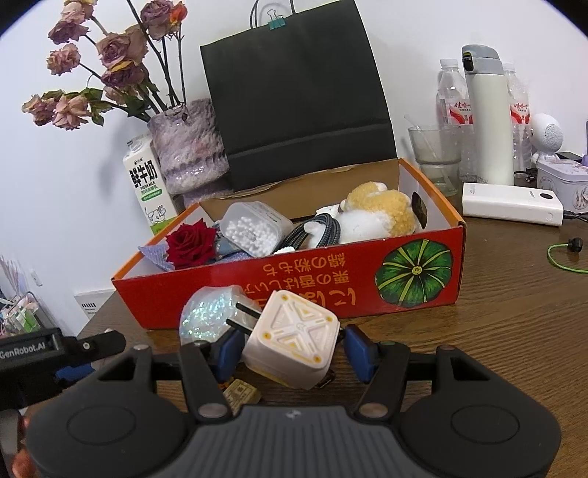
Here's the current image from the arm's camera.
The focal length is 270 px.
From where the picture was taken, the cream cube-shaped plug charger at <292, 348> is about 12 cm away.
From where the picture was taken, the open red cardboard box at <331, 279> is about 20 cm away.
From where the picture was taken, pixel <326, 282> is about 20 cm away.
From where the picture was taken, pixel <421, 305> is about 20 cm away.
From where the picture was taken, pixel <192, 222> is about 40 cm away.
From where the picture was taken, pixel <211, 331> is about 17 cm away.
